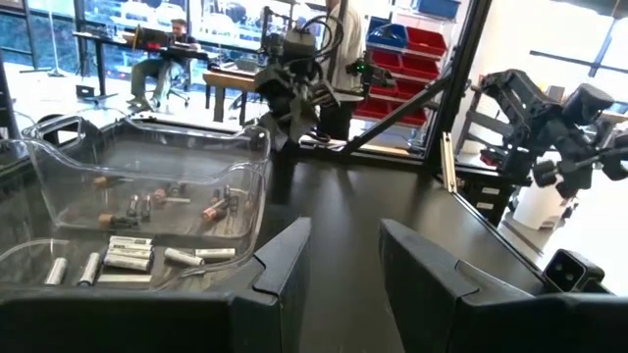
Straight-line distance, the surface at [368, 223] to the person at [179, 29] (millimeters)? Use a full sentence. Answer: distance from the surface at [368, 223] to the person at [179, 29] is roughly 2998 mm
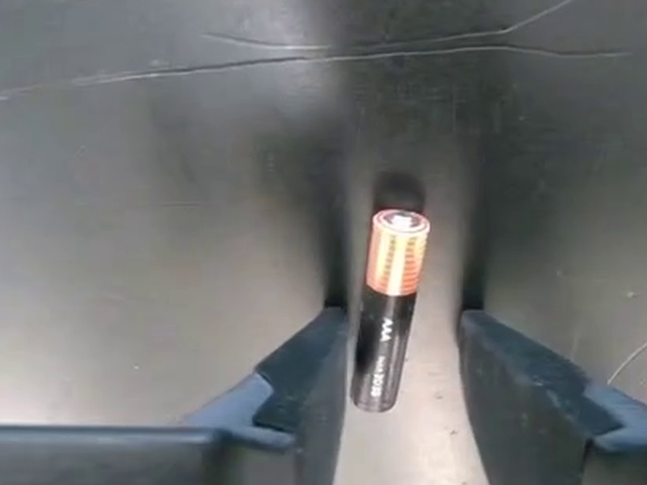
Straight-line distance, the dark copper-banded battery at [389, 313] to the surface at [167, 22] (millimeters)? Use a full sentence. Answer: distance from the dark copper-banded battery at [389, 313] to the surface at [167, 22] is roughly 61 mm
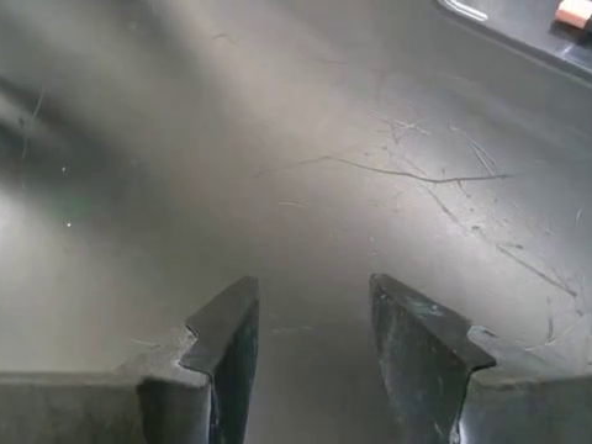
Straight-line distance, the surface at [349, 107] to the surface at [115, 164] (millimeters)? Use a full sentence. Answer: distance from the surface at [349, 107] to the surface at [115, 164] is roughly 151 mm
